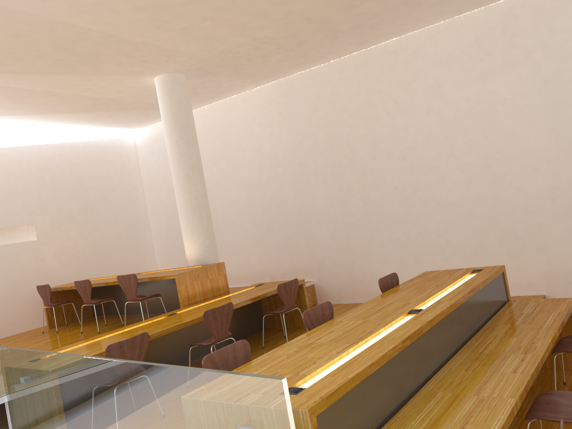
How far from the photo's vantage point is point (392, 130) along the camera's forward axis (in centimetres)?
653

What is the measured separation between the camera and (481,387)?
2.66 meters

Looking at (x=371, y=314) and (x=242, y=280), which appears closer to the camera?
(x=371, y=314)

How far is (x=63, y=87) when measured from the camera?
653 centimetres

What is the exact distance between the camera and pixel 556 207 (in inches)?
215

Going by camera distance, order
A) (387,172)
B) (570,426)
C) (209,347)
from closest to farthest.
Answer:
(570,426), (209,347), (387,172)

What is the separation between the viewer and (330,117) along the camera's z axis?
23.2 feet

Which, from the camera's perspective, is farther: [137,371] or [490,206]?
[490,206]

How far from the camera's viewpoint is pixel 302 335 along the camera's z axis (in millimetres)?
3231

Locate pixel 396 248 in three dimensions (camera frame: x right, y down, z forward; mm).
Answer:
(1485, 462, 6669)

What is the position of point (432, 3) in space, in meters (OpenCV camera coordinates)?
(1.60, -2.31, 5.42)

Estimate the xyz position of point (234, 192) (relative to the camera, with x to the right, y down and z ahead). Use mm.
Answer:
(-870, -362, 8338)

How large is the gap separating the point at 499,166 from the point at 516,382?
3687 mm

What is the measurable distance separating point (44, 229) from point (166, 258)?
227cm

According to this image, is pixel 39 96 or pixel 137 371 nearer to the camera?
pixel 137 371

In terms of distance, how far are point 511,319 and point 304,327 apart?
278cm

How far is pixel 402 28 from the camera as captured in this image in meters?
6.07

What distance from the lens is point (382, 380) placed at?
2.51m

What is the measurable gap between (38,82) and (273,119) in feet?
10.7

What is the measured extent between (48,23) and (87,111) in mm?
3076

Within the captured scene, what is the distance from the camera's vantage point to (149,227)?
9776mm

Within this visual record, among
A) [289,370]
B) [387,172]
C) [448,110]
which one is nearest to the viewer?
[289,370]

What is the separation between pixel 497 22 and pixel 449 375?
4.39 m
